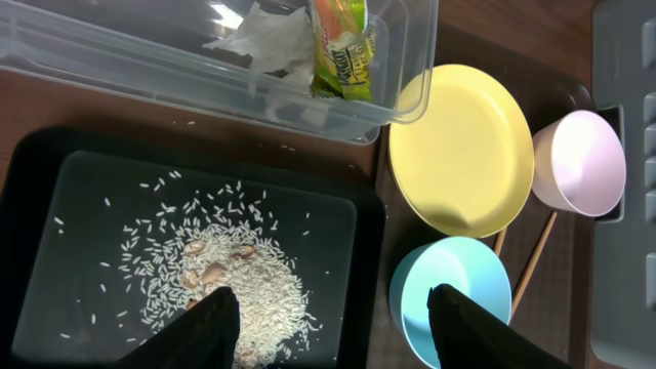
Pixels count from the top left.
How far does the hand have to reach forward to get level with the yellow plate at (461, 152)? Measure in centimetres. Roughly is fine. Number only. 28
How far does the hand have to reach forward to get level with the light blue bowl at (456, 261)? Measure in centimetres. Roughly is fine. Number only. 20
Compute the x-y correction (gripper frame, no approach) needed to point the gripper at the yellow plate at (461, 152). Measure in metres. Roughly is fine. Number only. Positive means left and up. (-0.14, -0.06)
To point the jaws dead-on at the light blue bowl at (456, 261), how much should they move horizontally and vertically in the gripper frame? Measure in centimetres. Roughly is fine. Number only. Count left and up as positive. (-13, -14)
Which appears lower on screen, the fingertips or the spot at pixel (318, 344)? the spot at pixel (318, 344)
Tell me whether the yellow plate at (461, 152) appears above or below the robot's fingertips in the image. above
